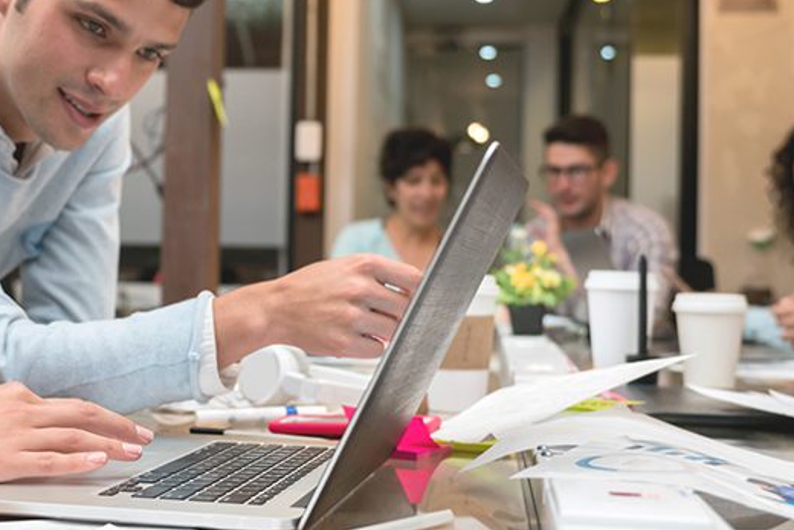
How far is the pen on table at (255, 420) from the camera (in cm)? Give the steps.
Endpoints: (190, 422), (336, 414)
Real size: about 15.6 cm
Apparent size = sqrt((336 - 190)^2 + (422 - 414)^2) = 146 px
Focal length: about 1240 px
Distance = focal length * real size / apparent size = 1240 * 15.6 / 146 = 132.5 cm
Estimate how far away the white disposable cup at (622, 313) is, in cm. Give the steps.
Endpoints: (619, 270), (619, 365)
Real size: about 14.2 cm
Apparent size = 365 - 270 = 95 px
Distance = focal length * real size / apparent size = 1240 * 14.2 / 95 = 185.3 cm
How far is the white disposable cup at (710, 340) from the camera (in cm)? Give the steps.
Endpoints: (710, 292), (710, 388)
Real size: about 12.8 cm
Apparent size = 388 - 292 = 96 px
Distance = focal length * real size / apparent size = 1240 * 12.8 / 96 = 165.3 cm
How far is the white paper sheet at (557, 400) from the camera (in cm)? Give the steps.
Endpoints: (436, 440), (675, 356)
Real size: about 21.2 cm
Apparent size = sqrt((675 - 436)^2 + (440 - 356)^2) = 253 px
Distance = focal length * real size / apparent size = 1240 * 21.2 / 253 = 103.9 cm
